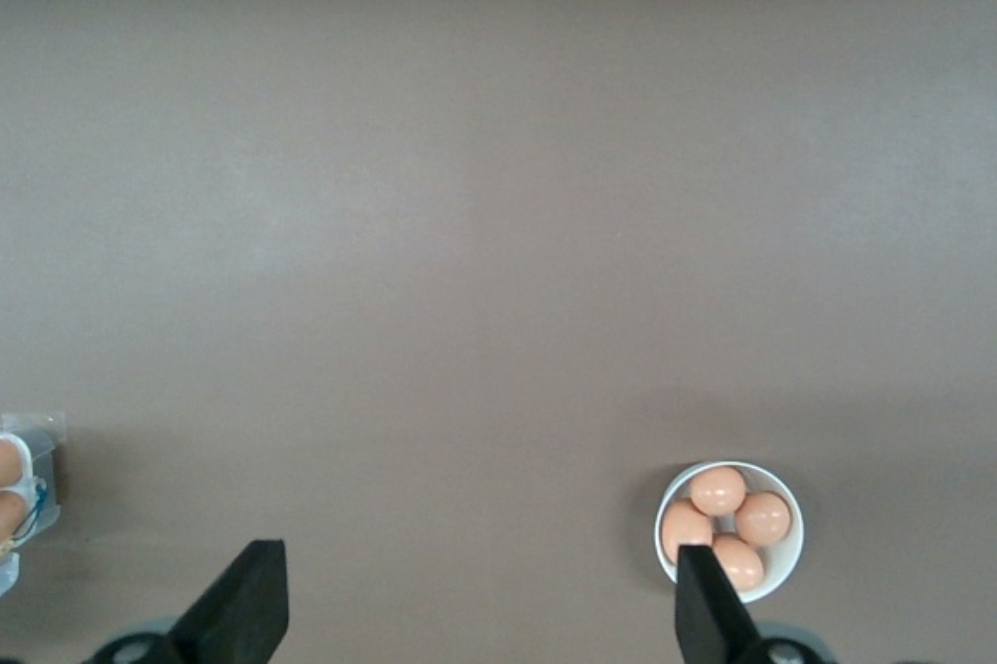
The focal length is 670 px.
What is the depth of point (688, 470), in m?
0.552
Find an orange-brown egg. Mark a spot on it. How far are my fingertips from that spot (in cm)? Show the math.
Where the fingertips would meet: at (487, 558), depth ≈ 16.4 cm
Orange-brown egg: at (685, 527), depth ≈ 52.9 cm
Forward = object depth - fingertip depth = 52.9 - 16.4 = 36.5 cm
Right of the fingertips ≈ 13.4 cm
Down from the fingertips ≈ 10.9 cm
Straight-line distance = √(forward² + right² + down²) = √(36.5² + 13.4² + 10.9²) = 40.4 cm
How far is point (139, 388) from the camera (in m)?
0.582
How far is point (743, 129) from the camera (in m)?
0.548
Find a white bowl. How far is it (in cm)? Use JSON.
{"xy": [779, 558], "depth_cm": 53.1}
